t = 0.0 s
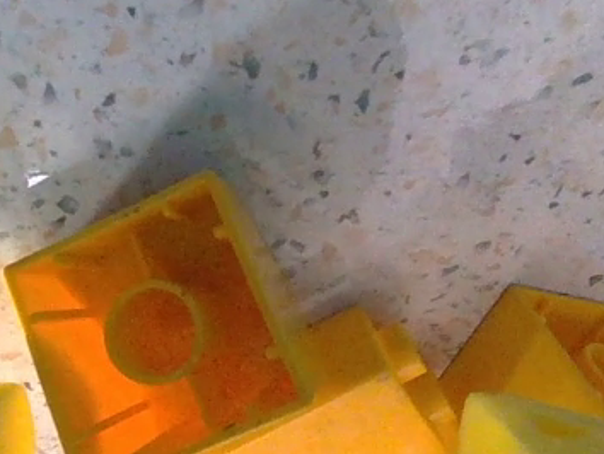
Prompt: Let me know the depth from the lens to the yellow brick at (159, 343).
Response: Roughly 9.5 cm from the viewpoint.

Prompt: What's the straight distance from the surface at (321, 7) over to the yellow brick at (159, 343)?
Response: Around 5.1 cm.

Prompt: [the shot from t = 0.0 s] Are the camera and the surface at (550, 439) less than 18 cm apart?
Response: yes

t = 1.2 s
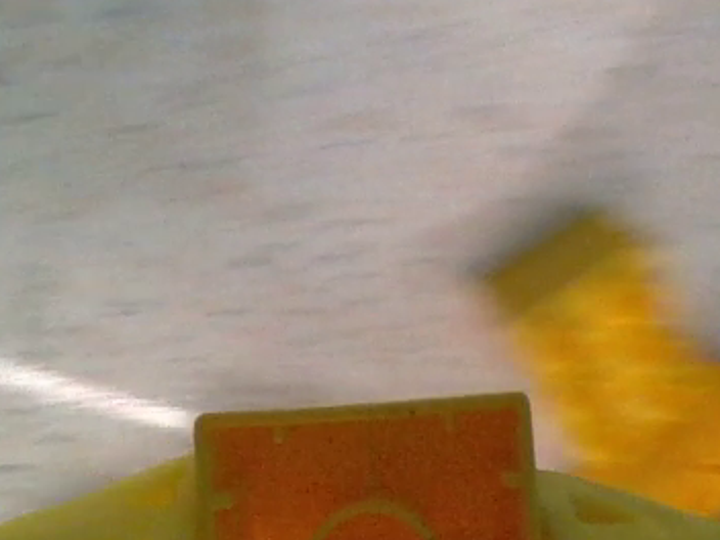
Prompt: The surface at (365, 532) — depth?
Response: About 7.5 cm.

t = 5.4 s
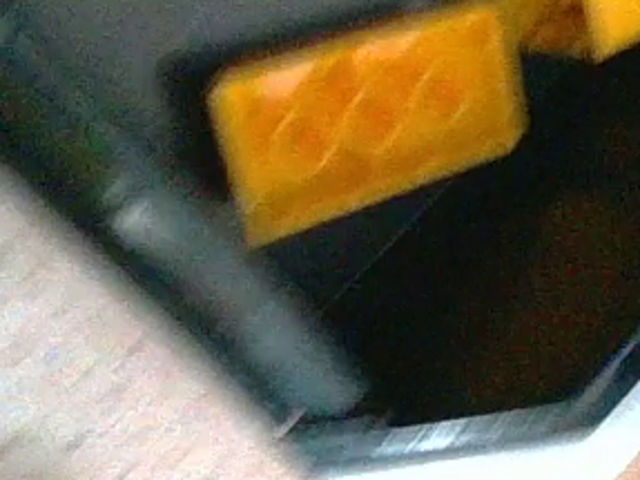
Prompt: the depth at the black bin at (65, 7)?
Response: It's roughly 17.0 cm from the lens.

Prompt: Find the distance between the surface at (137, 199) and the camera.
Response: Somewhere near 14.3 cm.

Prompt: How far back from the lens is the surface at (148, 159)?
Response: Maybe 14.2 cm.

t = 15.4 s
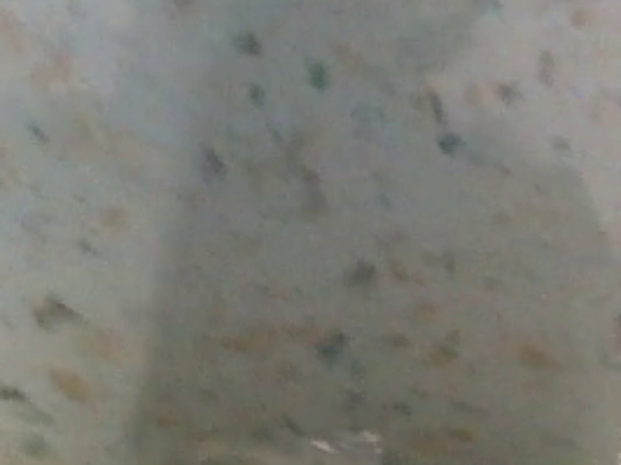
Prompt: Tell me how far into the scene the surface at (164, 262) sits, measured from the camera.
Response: 7.5 cm, roughly.

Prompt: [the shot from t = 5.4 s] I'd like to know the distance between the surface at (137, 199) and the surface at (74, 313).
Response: It's about 5.4 cm.

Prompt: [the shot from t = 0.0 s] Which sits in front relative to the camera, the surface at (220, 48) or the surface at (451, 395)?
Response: The surface at (220, 48) is closest.

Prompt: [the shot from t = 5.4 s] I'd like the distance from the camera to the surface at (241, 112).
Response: Somewhere near 16.6 cm.

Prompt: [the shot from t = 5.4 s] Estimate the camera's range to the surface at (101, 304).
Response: It's about 18.9 cm away.

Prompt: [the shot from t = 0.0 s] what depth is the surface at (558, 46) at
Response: That's 9.6 cm.

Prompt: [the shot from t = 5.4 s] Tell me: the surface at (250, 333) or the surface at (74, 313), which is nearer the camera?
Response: It's the surface at (250, 333).

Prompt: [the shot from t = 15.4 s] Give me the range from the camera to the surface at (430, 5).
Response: It's roughly 6.8 cm from the lens.

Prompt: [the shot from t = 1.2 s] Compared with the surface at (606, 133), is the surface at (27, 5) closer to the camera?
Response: yes

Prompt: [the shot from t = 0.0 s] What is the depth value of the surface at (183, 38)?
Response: Maybe 8.1 cm.

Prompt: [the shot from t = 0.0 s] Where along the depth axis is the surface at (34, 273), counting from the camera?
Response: Close to 9.3 cm.

